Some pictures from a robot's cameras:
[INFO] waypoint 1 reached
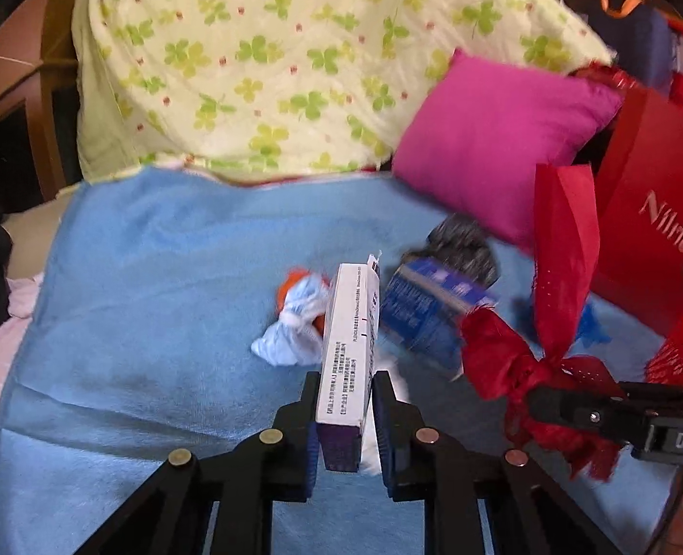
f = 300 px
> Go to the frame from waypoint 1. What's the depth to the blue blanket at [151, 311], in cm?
About 27.4 centimetres
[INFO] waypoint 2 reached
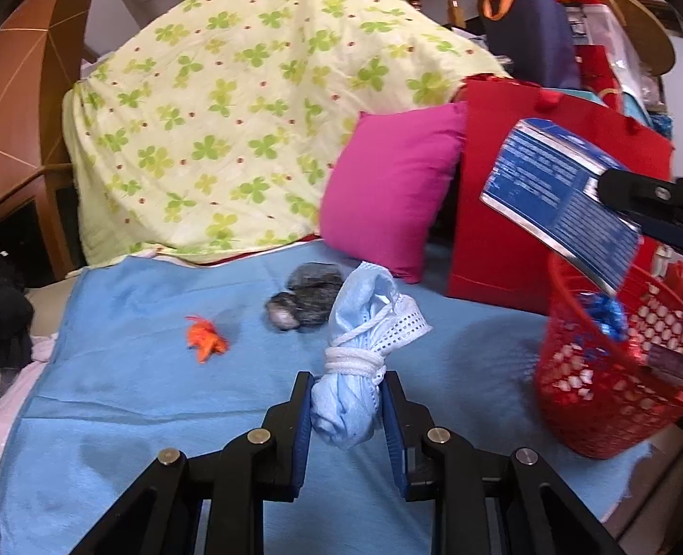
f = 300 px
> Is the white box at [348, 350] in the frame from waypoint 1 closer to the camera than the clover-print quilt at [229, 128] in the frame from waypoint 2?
Yep
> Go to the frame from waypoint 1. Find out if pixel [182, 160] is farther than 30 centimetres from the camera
Yep
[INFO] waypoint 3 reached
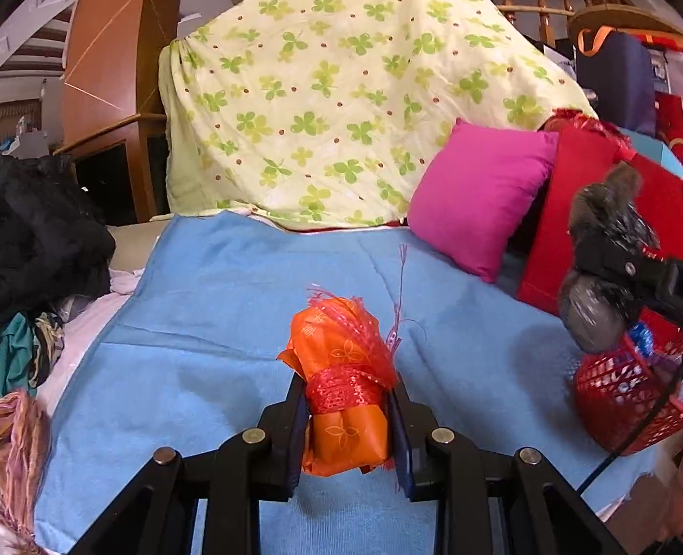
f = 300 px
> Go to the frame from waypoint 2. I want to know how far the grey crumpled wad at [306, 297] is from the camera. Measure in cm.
About 40.2 centimetres
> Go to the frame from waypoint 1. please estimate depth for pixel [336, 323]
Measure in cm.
About 12.5 centimetres
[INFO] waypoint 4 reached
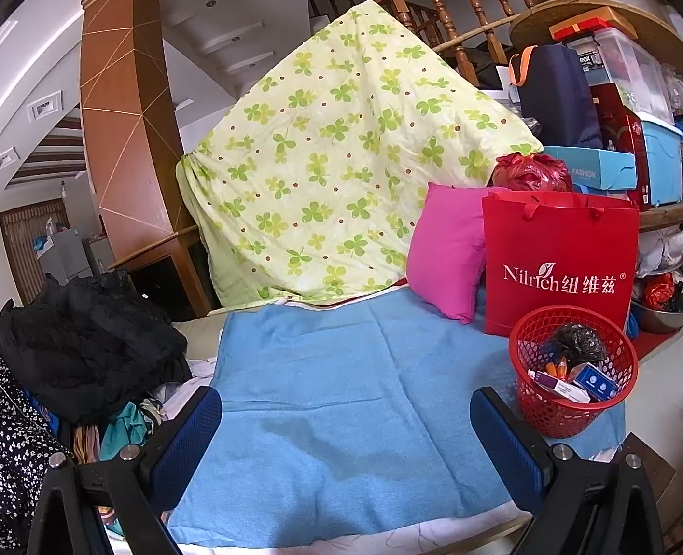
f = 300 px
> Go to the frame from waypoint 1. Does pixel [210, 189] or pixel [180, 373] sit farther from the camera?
Pixel [210, 189]
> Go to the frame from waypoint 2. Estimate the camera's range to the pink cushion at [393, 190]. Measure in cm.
About 51.2 centimetres
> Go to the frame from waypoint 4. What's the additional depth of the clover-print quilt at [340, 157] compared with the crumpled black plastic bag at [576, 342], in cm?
About 89.5 centimetres
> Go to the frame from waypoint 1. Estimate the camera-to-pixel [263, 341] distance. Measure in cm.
About 22.3 centimetres
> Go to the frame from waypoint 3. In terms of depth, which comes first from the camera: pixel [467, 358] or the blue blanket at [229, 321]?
Pixel [467, 358]
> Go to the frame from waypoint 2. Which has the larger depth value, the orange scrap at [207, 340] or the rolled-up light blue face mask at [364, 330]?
The orange scrap
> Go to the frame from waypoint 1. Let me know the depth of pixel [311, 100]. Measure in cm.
About 71.1 centimetres
